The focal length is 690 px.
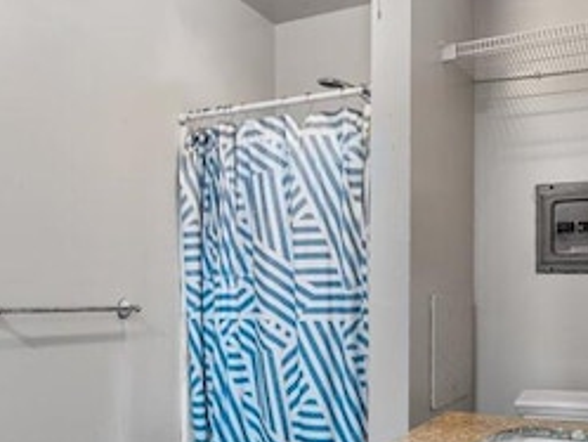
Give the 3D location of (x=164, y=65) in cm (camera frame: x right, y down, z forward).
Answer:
(-46, -52, 246)

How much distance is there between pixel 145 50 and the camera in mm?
2364

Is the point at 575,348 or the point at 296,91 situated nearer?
the point at 575,348

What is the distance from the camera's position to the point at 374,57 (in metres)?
2.10

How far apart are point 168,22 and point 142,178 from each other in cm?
59

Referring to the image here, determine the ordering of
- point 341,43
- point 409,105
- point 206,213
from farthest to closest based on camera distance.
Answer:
point 341,43
point 206,213
point 409,105

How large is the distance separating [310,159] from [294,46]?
1.07 metres

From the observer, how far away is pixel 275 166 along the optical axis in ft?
7.68

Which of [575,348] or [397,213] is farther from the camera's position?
[575,348]

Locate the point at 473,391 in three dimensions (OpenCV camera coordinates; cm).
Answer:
(69, 67, 268)

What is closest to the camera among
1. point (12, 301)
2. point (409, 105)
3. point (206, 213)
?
point (12, 301)

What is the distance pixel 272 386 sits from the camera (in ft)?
7.49

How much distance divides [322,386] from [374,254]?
50cm

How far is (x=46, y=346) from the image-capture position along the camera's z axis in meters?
1.82

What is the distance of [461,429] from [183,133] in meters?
1.46

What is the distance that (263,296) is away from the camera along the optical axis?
2.32m

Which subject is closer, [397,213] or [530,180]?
[397,213]

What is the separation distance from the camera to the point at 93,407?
1967 mm

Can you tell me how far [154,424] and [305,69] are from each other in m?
1.70

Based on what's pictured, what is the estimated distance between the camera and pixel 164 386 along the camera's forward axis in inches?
90.6

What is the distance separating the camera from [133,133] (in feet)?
7.42

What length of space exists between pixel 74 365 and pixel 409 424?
0.98 meters

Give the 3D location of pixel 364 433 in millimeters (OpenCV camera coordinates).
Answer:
(224, 685, 2162)
